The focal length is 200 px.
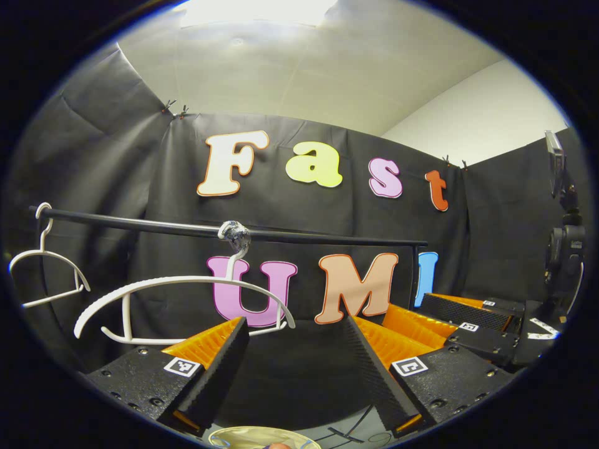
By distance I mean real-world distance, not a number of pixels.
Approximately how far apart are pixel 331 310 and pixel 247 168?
2.065 feet

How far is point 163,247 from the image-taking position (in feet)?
1.849

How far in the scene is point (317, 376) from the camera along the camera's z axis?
0.537 m

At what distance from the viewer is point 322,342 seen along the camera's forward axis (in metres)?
0.577

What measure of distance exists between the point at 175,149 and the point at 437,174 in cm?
128.9

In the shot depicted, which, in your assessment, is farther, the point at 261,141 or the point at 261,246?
the point at 261,141

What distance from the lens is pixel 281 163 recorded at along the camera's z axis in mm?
709

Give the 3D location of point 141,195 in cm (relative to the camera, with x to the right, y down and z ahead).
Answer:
(-57.8, -12.4, 55.5)

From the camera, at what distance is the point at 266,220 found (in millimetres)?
641

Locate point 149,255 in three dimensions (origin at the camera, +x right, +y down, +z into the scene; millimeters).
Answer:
(-521, 121, 543)

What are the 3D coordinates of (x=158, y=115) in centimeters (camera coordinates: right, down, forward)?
(-61.3, -54.2, 57.7)

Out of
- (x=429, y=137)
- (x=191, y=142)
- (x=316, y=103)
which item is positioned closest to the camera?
(x=191, y=142)

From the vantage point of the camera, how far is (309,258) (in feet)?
2.089

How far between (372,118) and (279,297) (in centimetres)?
212.4

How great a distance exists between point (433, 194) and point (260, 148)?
849mm

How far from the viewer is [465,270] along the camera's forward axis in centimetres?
65.0

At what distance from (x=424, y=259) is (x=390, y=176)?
43.5 cm

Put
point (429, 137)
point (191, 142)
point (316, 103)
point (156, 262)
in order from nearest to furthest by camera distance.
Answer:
point (156, 262), point (191, 142), point (429, 137), point (316, 103)

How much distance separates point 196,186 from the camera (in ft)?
2.105

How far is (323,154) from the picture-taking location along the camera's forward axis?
742mm

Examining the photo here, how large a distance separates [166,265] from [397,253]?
828mm

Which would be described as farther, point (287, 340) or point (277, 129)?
point (277, 129)

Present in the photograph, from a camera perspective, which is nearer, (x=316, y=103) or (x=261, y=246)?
(x=261, y=246)
